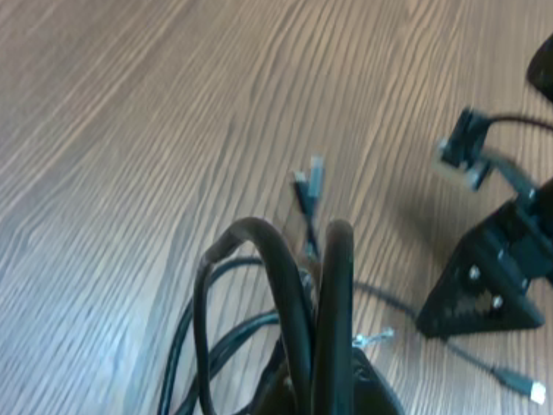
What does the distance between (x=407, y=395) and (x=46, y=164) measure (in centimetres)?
31.0

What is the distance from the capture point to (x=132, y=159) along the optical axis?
0.38 meters

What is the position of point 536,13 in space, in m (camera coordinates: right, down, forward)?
(0.357, -0.267, 0.610)

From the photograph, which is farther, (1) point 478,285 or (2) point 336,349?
(1) point 478,285

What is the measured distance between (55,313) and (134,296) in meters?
0.05

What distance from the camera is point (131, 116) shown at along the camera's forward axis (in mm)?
390

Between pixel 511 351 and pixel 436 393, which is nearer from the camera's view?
pixel 436 393

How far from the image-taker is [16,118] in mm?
367

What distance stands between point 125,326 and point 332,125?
241 millimetres

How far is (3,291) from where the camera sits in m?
0.32

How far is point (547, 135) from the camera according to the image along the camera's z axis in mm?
512

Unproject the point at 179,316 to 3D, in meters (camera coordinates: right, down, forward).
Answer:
(-0.064, 0.073, 0.335)

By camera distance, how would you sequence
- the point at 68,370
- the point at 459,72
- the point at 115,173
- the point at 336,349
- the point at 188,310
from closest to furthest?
the point at 336,349 → the point at 68,370 → the point at 188,310 → the point at 115,173 → the point at 459,72

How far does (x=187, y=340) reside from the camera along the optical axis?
33.0 cm

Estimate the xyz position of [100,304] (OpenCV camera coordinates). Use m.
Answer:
(-0.113, 0.063, 0.327)

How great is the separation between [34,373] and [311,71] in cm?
32.9

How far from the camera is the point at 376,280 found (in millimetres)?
381

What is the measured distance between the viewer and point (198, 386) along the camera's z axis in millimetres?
319

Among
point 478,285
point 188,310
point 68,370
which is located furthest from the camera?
point 188,310

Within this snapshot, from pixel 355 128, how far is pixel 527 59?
0.29 metres

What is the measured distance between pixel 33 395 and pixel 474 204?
0.38m

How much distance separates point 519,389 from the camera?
37.0 centimetres

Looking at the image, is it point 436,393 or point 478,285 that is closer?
point 478,285
